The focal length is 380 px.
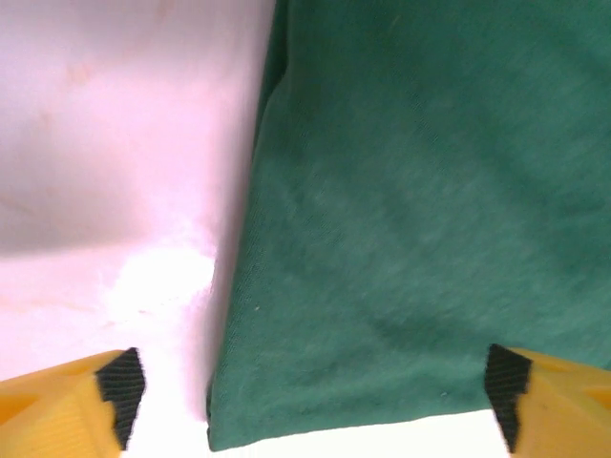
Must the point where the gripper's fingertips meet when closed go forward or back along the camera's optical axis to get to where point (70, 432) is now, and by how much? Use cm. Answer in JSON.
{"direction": "back", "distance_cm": 2.5}

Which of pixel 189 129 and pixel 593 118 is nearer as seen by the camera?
pixel 189 129

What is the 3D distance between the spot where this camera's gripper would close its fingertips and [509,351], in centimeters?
4.6

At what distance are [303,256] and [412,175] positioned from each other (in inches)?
1.82

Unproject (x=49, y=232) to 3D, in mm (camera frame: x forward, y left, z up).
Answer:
(103, 71, -1)

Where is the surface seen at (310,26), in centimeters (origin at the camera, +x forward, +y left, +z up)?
(9.7, -0.1, 5.3)

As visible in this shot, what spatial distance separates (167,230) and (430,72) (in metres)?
0.093

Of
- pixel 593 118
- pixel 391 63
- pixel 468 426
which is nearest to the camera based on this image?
pixel 391 63

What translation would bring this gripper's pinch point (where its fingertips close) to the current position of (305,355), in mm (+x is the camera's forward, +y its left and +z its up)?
(47, 2, -13)

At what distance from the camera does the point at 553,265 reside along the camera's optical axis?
16.6 cm

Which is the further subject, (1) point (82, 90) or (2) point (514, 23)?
(2) point (514, 23)

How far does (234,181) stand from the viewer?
0.376ft

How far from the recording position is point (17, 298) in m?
0.109

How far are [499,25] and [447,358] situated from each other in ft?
0.457

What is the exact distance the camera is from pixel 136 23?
3.47 inches

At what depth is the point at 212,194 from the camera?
0.114 m

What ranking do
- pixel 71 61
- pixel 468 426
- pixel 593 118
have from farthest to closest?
pixel 468 426 → pixel 593 118 → pixel 71 61

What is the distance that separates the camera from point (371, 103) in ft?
0.367

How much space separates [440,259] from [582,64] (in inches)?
3.36

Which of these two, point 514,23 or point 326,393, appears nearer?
point 514,23

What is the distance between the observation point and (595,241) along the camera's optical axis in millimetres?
169

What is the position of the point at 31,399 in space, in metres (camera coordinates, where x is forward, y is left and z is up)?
(0.073, 0.054, -0.034)

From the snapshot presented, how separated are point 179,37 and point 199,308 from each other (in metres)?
0.085

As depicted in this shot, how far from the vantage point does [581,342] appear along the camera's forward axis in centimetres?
19.7

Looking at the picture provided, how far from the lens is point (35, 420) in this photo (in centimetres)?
6.2

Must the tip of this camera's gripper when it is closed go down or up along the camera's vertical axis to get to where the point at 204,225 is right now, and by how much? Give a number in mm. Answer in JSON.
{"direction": "up", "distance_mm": 36}

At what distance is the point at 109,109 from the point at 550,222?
0.557 feet
